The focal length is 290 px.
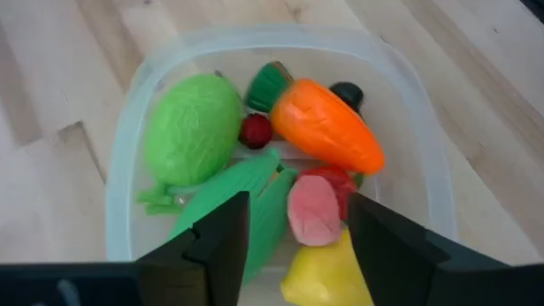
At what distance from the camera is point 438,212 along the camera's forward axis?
0.661 feet

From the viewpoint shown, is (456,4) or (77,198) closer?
(77,198)

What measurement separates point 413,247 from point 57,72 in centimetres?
28.2

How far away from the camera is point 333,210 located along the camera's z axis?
0.523 feet

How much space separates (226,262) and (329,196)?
100 mm

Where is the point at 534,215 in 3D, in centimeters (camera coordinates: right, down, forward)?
(18.7, 4.4, 20.1)

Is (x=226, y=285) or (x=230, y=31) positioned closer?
(x=226, y=285)

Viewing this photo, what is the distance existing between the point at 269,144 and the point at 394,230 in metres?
0.132

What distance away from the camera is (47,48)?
241 millimetres

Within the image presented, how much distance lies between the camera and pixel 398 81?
240mm

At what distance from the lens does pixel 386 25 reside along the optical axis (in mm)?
261

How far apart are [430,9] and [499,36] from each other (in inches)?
2.60

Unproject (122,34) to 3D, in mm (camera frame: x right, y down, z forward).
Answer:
(-130, -103, 248)

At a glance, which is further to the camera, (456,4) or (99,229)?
(456,4)

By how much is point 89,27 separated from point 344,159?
0.244 meters

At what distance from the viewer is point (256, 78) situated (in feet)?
0.665

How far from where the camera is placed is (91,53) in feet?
0.789

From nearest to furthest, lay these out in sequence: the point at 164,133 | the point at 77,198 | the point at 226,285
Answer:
the point at 226,285 < the point at 164,133 < the point at 77,198

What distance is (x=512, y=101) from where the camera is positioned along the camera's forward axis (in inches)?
9.19

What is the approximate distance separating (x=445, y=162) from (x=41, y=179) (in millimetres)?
296

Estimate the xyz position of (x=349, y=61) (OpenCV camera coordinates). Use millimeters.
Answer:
(67, -78, 244)

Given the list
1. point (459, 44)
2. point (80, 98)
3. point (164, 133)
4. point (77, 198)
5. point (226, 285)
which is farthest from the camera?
point (459, 44)

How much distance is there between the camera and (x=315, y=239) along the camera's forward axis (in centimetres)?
15.1
